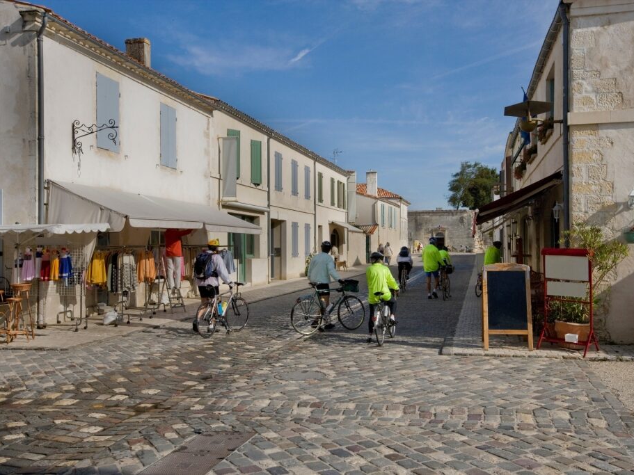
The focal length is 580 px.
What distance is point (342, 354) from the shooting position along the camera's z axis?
26.7 feet

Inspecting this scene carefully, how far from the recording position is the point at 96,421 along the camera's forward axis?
522cm

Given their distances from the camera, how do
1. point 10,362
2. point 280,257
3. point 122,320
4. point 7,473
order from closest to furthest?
point 7,473 < point 10,362 < point 122,320 < point 280,257

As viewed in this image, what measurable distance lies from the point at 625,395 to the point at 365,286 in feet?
47.4

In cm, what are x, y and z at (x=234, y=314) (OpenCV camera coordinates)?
(-177, 165, 1243)

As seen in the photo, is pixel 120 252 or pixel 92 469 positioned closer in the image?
pixel 92 469

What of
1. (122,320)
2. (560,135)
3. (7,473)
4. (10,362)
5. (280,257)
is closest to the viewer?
(7,473)

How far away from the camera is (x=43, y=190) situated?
33.8 ft

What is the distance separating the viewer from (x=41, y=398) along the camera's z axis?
599 centimetres

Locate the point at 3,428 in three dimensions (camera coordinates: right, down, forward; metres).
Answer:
(-2.67, 1.62, 5.00)

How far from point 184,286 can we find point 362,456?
477 inches

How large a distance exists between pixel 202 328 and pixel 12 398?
14.9ft

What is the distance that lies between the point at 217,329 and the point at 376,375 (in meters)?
4.32

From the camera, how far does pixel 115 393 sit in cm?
618

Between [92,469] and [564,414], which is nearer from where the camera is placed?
[92,469]

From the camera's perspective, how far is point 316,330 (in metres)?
10.1

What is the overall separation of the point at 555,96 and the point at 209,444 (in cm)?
855

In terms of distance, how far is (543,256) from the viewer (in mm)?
8080

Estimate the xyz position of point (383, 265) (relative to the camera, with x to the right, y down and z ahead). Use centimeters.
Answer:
(107, 45, 936)

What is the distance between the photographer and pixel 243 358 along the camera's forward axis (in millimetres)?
8031

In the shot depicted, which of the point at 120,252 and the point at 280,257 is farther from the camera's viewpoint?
the point at 280,257

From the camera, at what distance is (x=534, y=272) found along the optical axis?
1109cm

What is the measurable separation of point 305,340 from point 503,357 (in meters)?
3.18
